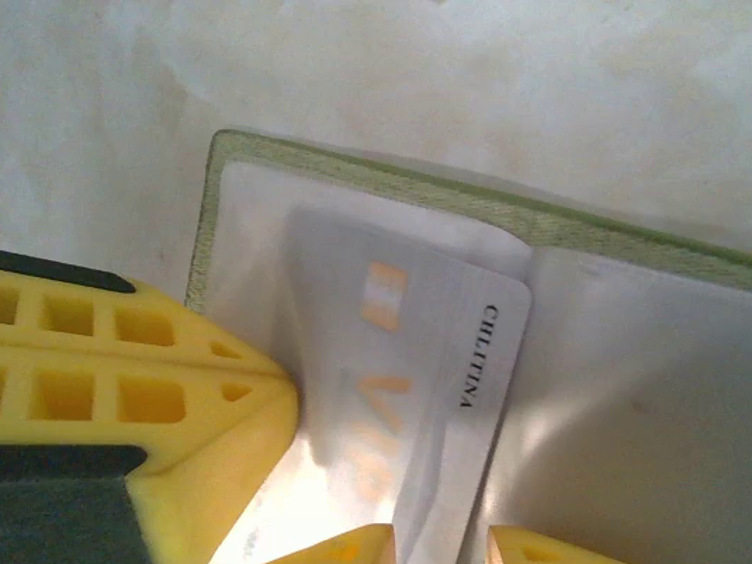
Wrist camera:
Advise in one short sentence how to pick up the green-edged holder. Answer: Grip it gently by its green border so the clear plastic doesn't crease and nothing slides out.
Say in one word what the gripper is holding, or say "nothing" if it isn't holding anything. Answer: Nothing
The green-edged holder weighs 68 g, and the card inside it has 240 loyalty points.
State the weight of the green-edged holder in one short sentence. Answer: The green-edged holder weighs 68 g.
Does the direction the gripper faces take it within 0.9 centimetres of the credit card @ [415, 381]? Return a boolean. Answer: false
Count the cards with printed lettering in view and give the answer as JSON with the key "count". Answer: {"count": 1}
